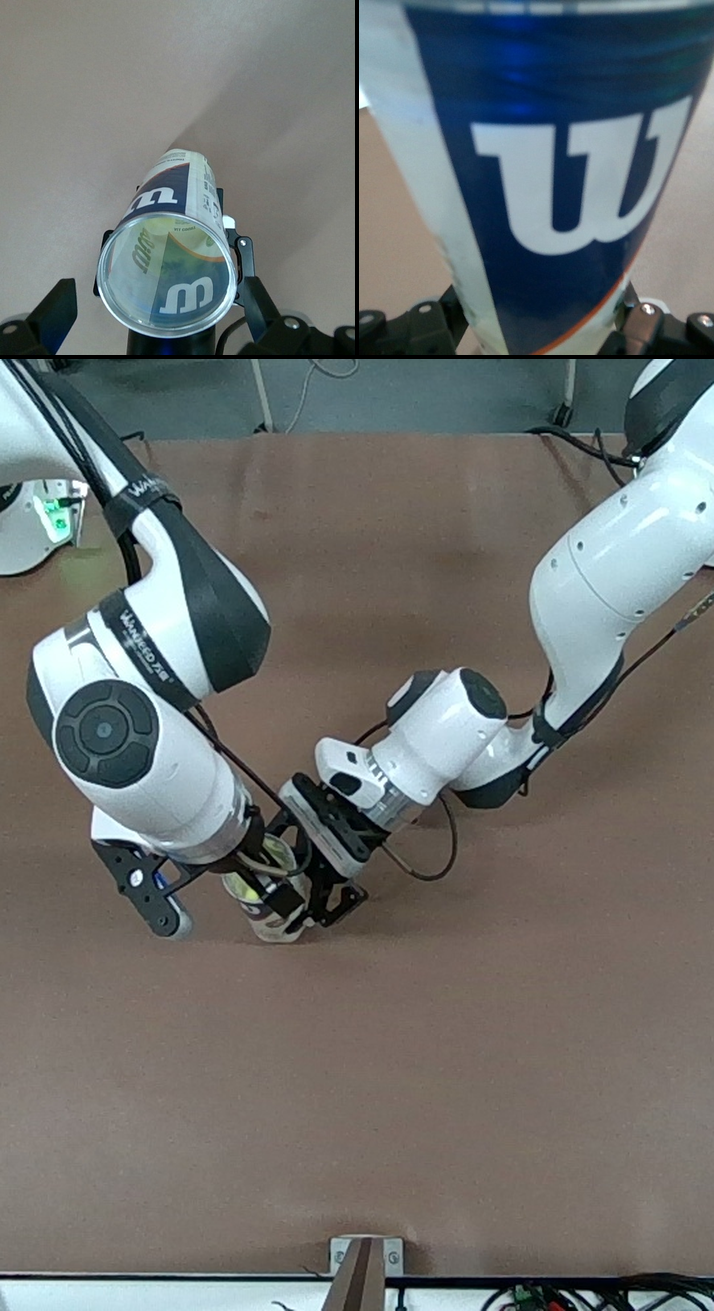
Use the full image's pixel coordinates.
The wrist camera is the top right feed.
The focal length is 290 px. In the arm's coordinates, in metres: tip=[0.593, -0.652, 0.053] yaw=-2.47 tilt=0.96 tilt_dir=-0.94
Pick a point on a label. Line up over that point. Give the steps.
Label: at (560, 185)
Spot straight below the gripper: (544, 325)
Gap right in the picture ≈ 0.004 m
Gap up in the picture ≈ -0.039 m (measured in the arm's xy plane; from this camera angle, the point appears above the landing spot)
Picture right, in the arm's axes = (cos(yaw), sin(yaw)) = (cos(-2.47), sin(-2.47)) = (-0.783, -0.622)
Picture up, in the arm's axes = (-sin(yaw), cos(yaw)) = (0.622, -0.783)
Move = gap right · picture right + gap up · picture up = 0.004 · (-0.783, -0.622) + (-0.039) · (0.622, -0.783) = (-0.027, 0.028) m
Goal = tip + move = (0.593, -0.652) + (-0.027, 0.028) = (0.566, -0.624) m
Distance to move = √((-0.027)² + 0.028²) = 0.039 m
Lined up to begin with (within 0.02 m)? 0.039 ≥ 0.02, so no
